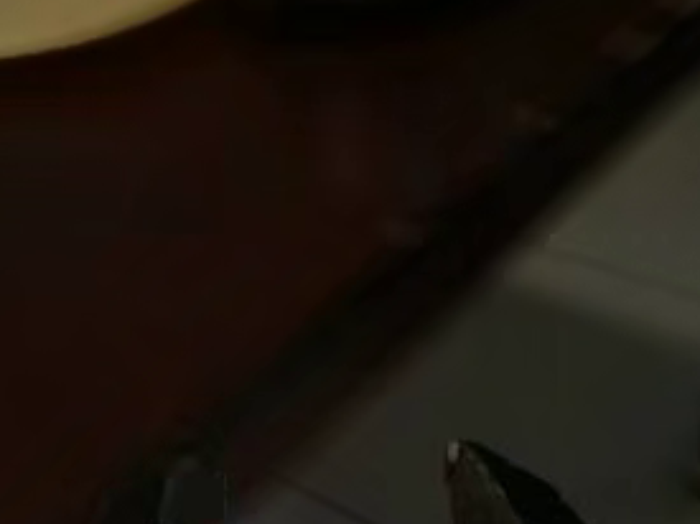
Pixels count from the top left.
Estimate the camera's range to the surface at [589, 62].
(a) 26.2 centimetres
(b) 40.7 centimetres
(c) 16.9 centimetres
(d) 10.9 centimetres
b
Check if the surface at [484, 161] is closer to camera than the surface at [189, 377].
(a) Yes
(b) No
b
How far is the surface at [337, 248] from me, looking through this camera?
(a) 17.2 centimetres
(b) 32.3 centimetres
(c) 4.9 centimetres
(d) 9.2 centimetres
b
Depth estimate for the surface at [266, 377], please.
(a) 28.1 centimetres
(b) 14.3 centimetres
a
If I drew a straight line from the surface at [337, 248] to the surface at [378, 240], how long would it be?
1.3 centimetres.
